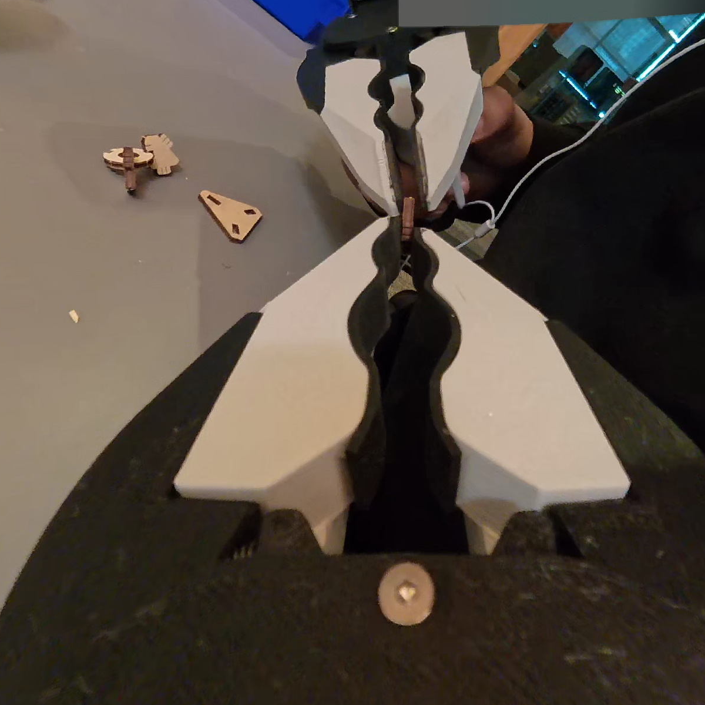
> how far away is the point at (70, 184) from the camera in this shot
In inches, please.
~7.1 in
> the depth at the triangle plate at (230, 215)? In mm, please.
~216 mm
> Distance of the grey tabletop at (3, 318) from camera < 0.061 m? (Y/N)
N
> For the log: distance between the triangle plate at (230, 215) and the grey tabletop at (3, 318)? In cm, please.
~9.8 cm
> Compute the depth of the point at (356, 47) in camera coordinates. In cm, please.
~19.9 cm
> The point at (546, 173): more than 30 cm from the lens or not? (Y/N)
N
